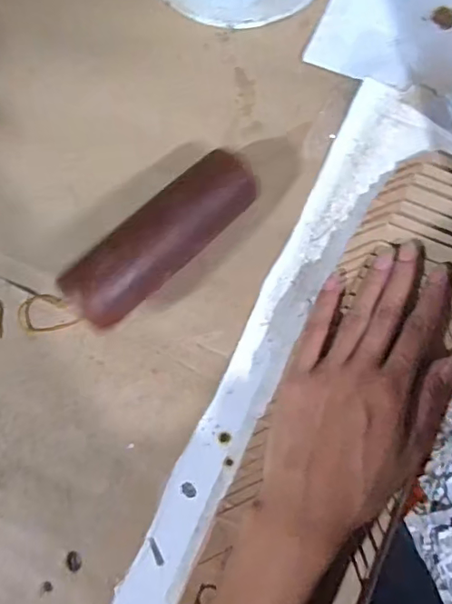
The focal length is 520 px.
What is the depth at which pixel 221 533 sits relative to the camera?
1.130 ft

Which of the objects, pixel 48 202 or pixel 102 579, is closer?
pixel 102 579

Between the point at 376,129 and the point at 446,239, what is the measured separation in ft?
0.345

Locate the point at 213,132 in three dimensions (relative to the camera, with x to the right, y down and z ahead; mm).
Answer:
(-9, -136, 406)

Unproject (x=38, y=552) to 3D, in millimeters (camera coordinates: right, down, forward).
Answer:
(-114, 153, 376)

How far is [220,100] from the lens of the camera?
0.409 metres

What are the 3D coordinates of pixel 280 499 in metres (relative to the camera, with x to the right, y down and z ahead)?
(0.033, 0.111, 0.320)

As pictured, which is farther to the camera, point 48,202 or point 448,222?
point 48,202

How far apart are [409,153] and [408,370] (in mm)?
172

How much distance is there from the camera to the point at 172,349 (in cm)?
38.7

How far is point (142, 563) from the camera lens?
369mm

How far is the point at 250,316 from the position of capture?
38.3 cm

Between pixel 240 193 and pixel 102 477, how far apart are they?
0.209 metres

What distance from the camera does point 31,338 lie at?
398 mm

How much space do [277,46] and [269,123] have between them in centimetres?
7.4

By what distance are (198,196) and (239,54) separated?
0.149 meters

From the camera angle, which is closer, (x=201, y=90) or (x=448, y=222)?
(x=448, y=222)

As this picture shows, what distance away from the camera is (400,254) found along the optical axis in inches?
13.82

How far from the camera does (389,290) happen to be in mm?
343

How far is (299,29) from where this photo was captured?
1.368ft
